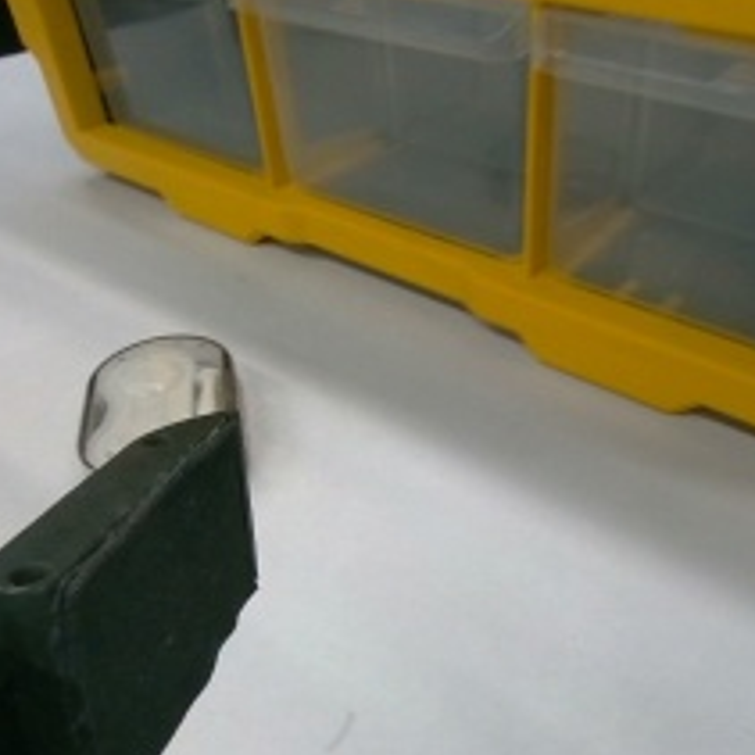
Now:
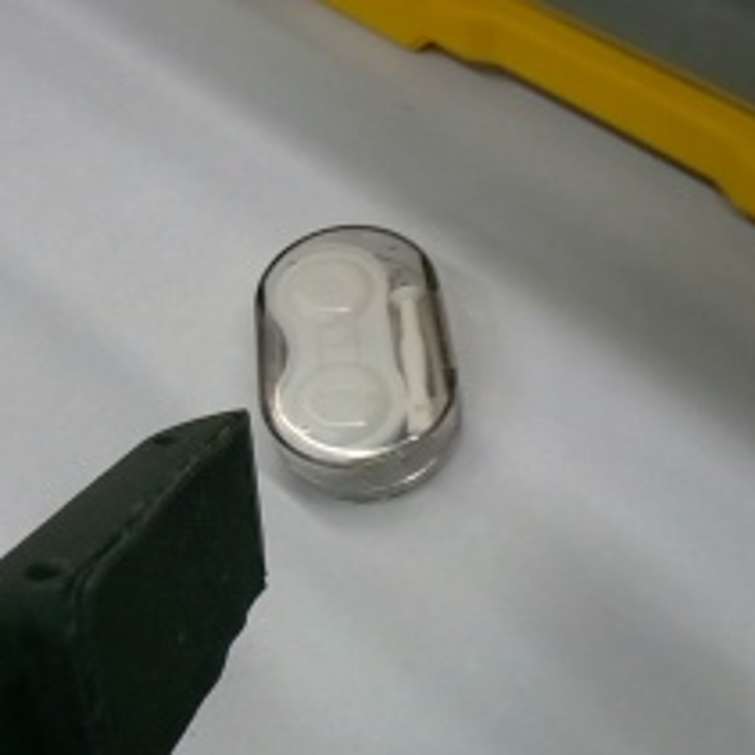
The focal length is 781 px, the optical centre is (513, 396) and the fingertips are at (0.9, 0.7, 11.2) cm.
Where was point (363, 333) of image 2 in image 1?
[170, 401]
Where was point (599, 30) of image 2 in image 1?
[376, 211]
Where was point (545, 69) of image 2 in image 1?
[341, 241]
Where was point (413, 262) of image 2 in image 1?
[215, 355]
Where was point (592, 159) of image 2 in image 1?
[379, 301]
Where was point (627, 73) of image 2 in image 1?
[394, 235]
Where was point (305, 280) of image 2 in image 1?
[129, 370]
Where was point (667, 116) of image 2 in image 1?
[421, 259]
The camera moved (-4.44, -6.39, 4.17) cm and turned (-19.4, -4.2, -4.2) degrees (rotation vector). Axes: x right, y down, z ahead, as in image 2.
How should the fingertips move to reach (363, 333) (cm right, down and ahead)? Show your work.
In image 1: (170, 401)
Lens distortion: small
Without the rotation = (170, 401) rotated by (19.4, 4.2, 4.2) degrees = (228, 106)
Disparity in y = 106 - 333 = -227 px
Pixels from centre = 106 - 396 = -290 px
Depth = (focal length * move down - pixels from centre * move ahead) / disparity = (781 * (-6.39) - (-290) * 4.17) / (-227) = (-4990.59 - (-1209.3)) / (-227) = -3781.29 / (-227) = 16.7 cm
Right of the camera = (x - centre x) * depth / focal length = (363 - 513) * 16.7 / 781 = -3.2 cm
Down from the camera = (y - centre y) * depth / focal length = (333 - 396) * 16.7 / 781 = -1.3 cm
From the fingertips = (right, down, depth) - fingertips = (-3.2, -1.3, 16.7) - (0.9, 0.7, 11.2) = (-4.1, -2.0, 5.5) cm
Would closing now pinch that exact spot? no
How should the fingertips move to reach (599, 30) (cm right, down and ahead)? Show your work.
In image 1: (376, 211)
Lens distortion: small
Without the rotation = (376, 211) rotated by (19.4, 4.2, 4.2) degrees = (445, -111)
Disparity in x = 445 - 599 = -154 px
Pixels from centre = 445 - 513 = -68 px
Depth = (focal length * move right - pixels from centre * move ahead) / disparity = (781 * (-4.44) - (-68) * 4.17) / (-154) = (-3467.64 - (-283.56)) / (-154) = -3184.08 / (-154) = 20.7 cm
Right of the camera = (x - centre x) * depth / focal length = (599 - 513) * 20.7 / 781 = 2.3 cm
Down from the camera = (y - centre y) * depth / focal length = (30 - 396) * 20.7 / 781 = -9.7 cm
From the fingertips = (right, down, depth) - fingertips = (2.3, -9.7, 20.7) - (0.9, 0.7, 11.2) = (1.4, -10.4, 9.5) cm
Would closing now pinch that exact spot? no
